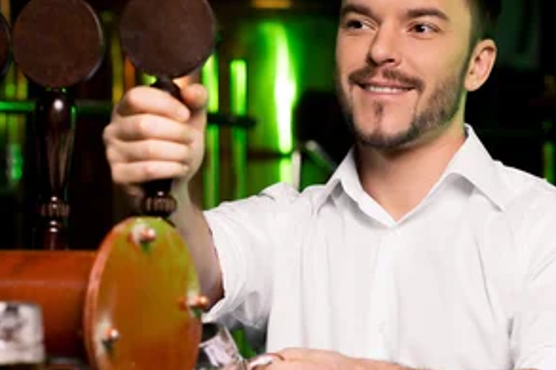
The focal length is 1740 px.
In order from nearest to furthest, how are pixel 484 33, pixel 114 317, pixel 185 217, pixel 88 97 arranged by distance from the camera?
pixel 114 317 < pixel 185 217 < pixel 484 33 < pixel 88 97

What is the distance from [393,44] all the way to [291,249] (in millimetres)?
348

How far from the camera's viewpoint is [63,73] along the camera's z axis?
1.56 metres

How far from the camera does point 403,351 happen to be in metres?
2.43

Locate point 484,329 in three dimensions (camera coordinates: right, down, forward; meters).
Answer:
(0.29, 0.20, 2.40)

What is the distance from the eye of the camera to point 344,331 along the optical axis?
2483 mm

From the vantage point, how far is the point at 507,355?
2403 millimetres

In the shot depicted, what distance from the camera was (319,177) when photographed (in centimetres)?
495

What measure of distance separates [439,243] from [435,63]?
0.26 meters

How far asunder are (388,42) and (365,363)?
764 millimetres

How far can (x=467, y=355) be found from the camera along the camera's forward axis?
7.87 feet

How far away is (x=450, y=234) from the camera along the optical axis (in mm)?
2456

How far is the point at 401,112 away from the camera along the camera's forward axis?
2456mm

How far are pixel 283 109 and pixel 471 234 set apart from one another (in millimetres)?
2401

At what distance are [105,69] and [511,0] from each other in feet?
14.3

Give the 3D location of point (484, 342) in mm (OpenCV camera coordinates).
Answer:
(286, 218, 2401)

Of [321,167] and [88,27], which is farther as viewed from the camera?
[321,167]

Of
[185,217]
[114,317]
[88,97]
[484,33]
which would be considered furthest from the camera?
[88,97]

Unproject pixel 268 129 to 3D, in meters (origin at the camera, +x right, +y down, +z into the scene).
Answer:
(-0.03, -0.15, 4.80)

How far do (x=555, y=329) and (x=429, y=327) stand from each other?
24 centimetres

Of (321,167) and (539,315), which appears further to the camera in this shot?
(321,167)

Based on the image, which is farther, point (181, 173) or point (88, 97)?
point (88, 97)

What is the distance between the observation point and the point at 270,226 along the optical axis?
256 centimetres
